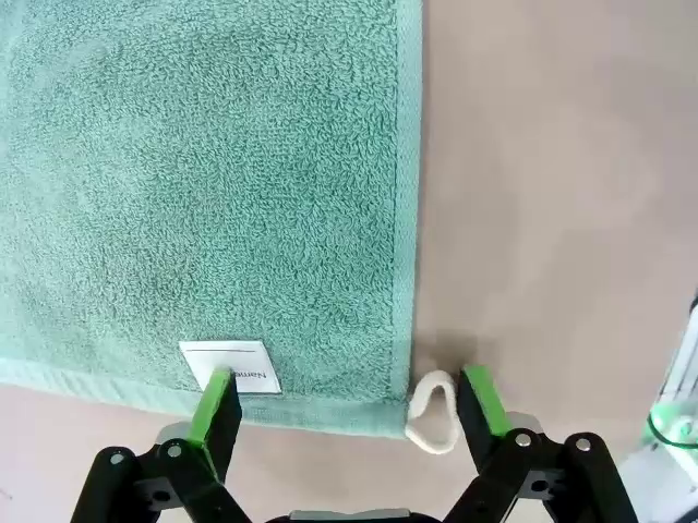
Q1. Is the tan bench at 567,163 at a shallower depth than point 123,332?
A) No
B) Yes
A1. B) Yes

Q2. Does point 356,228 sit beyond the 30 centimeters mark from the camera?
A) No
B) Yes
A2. A) No

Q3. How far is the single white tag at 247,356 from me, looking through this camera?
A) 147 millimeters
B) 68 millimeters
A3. A) 147 millimeters

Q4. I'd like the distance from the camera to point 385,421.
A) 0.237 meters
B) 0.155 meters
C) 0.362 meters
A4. B) 0.155 meters

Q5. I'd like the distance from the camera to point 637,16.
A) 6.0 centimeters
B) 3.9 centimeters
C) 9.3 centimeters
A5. C) 9.3 centimeters

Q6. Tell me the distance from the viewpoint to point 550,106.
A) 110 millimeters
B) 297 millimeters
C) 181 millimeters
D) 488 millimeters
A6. A) 110 millimeters

